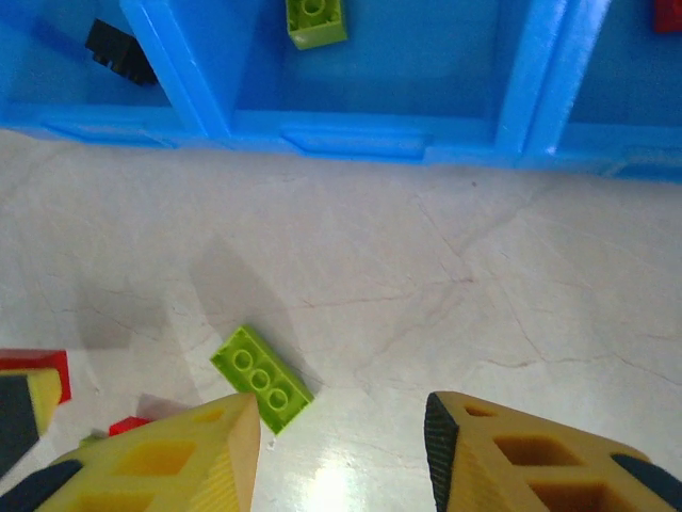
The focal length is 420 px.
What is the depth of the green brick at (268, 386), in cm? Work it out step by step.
Real size: about 6.2 cm
Edges: (227, 342), (295, 415)
Apparent size = sqrt((295 - 227)^2 + (415 - 342)^2) = 100 px
Depth = focal length * real size / apparent size = 420 * 6.2 / 100 = 26.0 cm
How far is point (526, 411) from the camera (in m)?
0.229
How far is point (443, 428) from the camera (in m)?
0.080
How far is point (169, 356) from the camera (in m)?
0.284
